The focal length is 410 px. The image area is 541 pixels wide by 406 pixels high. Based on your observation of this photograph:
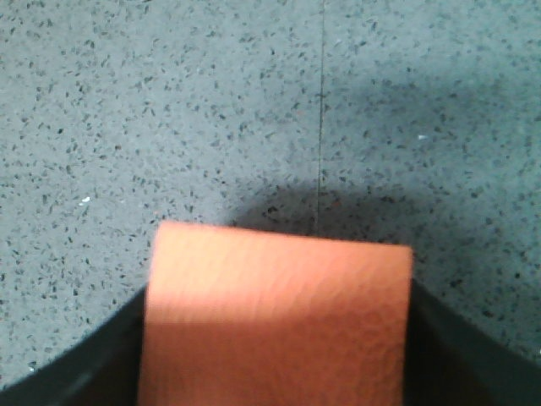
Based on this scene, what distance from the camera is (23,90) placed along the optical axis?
0.17m

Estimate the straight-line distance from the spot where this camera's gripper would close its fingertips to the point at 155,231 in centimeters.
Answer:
6.4

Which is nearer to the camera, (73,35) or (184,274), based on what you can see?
(184,274)

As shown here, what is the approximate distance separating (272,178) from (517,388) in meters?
0.11

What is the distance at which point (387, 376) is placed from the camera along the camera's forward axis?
8.3 centimetres

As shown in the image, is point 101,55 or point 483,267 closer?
point 483,267

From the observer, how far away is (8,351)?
6.12 inches

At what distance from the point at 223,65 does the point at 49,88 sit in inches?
2.89

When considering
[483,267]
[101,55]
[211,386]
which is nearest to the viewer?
[211,386]

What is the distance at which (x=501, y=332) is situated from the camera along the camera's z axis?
140mm

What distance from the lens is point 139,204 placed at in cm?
16.0

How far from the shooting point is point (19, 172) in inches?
6.61

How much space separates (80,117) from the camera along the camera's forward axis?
0.17m

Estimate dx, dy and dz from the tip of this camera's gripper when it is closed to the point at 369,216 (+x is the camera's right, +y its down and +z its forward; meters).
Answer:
(0.034, -0.024, 0.034)

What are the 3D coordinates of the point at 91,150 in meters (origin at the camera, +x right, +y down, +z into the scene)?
(-0.073, -0.017, 0.166)

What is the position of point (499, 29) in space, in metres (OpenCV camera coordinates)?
(0.086, -0.063, 0.159)

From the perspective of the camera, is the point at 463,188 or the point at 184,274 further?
the point at 463,188

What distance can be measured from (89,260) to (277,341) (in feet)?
0.34

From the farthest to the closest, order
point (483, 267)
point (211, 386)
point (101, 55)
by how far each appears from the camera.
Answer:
point (101, 55), point (483, 267), point (211, 386)

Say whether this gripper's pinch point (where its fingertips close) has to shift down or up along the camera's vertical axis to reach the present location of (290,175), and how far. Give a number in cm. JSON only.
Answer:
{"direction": "up", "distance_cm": 3.9}

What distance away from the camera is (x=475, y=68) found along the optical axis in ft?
0.52

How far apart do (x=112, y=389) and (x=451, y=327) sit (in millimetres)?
70

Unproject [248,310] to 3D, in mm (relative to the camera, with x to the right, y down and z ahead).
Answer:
(-5, 24, 86)

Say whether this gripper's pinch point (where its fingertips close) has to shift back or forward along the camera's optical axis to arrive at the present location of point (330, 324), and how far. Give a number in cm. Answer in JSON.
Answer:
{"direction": "back", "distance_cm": 3.2}

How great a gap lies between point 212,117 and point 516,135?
113 millimetres

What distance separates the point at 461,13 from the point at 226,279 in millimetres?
141

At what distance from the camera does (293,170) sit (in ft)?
0.51
